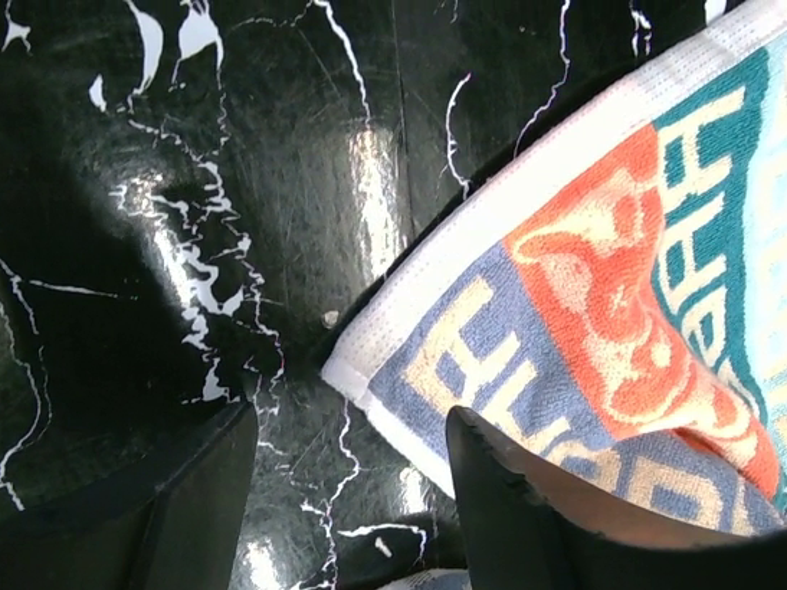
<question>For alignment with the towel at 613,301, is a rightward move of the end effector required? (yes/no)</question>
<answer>Yes.</answer>
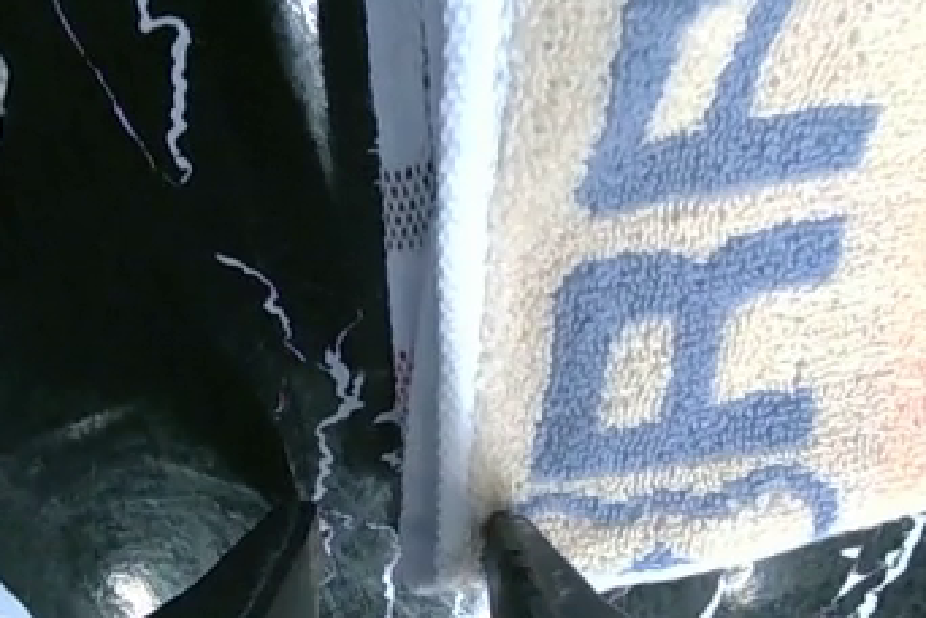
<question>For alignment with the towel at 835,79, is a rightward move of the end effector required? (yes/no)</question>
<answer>Yes.</answer>
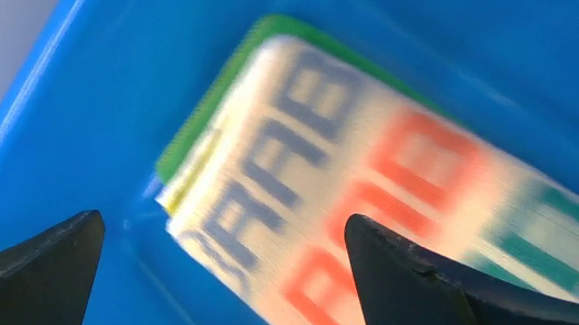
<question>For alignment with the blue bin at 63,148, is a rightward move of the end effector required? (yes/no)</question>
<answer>No.</answer>
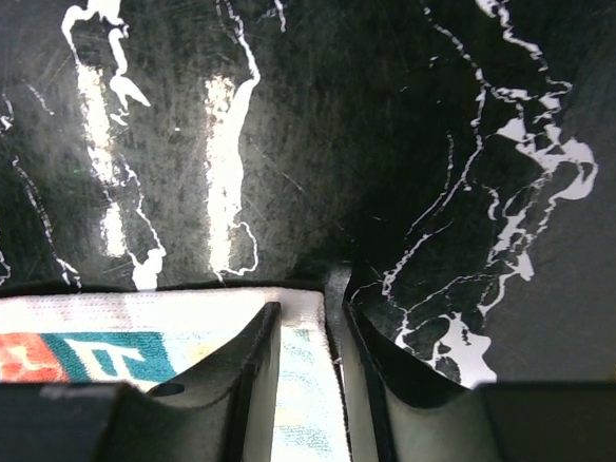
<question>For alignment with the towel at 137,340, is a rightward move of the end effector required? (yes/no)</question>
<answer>No.</answer>
